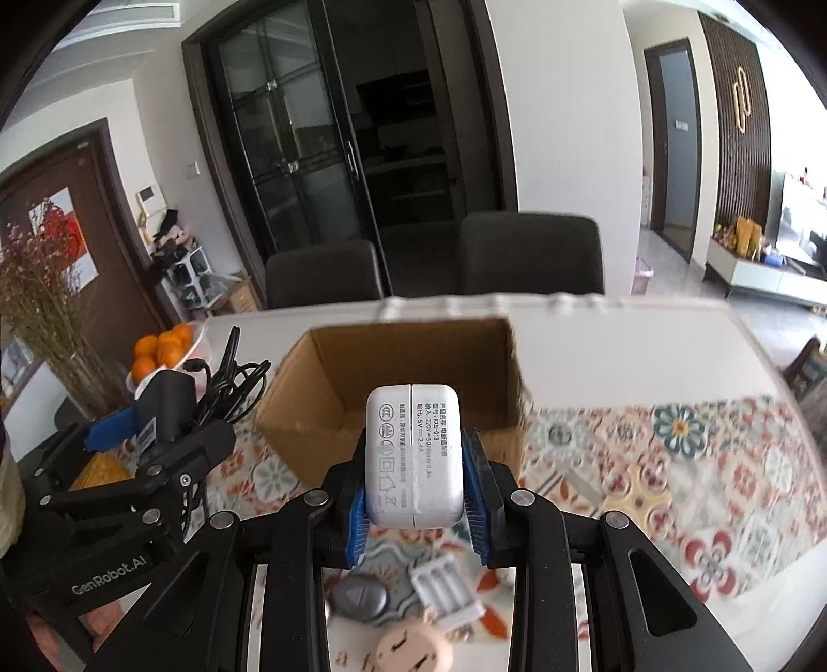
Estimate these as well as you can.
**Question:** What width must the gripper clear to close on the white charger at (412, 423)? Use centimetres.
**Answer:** 3

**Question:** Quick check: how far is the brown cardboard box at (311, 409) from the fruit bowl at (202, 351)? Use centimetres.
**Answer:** 47

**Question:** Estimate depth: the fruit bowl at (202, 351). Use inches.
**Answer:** 25

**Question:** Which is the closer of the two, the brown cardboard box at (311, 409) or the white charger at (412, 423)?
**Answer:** white charger

